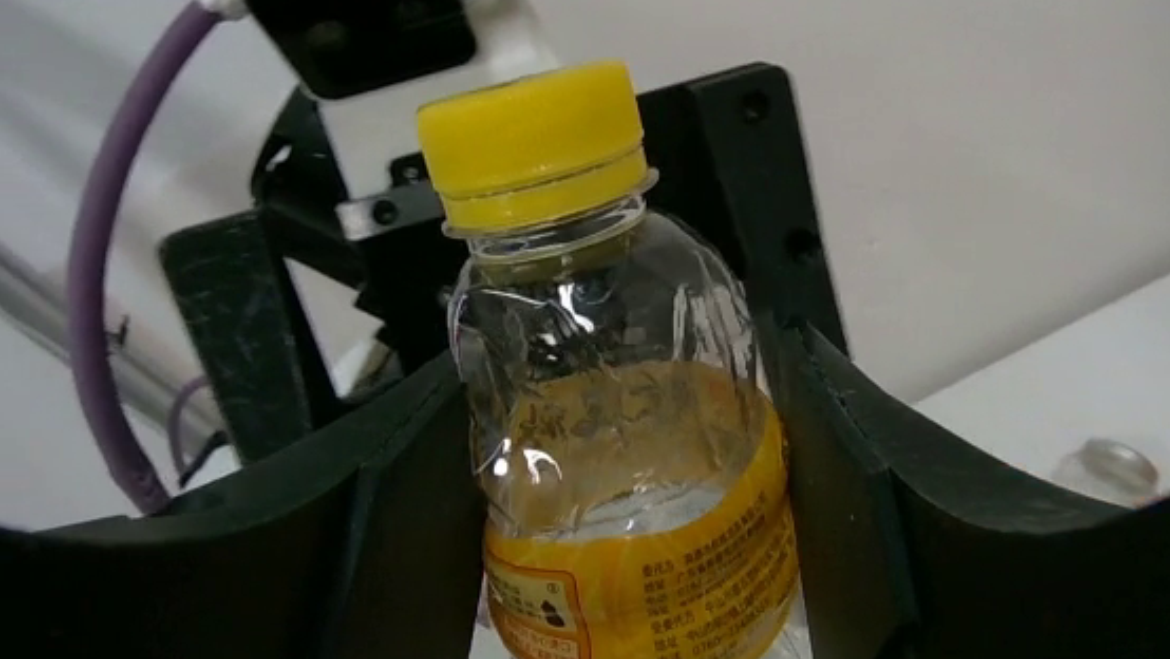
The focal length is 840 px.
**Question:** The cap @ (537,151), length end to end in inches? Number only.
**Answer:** 1.2

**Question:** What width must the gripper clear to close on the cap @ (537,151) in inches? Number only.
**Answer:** 0.7

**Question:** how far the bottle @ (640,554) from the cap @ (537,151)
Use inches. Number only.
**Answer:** 2.1

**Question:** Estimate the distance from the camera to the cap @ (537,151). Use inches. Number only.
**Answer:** 4.3

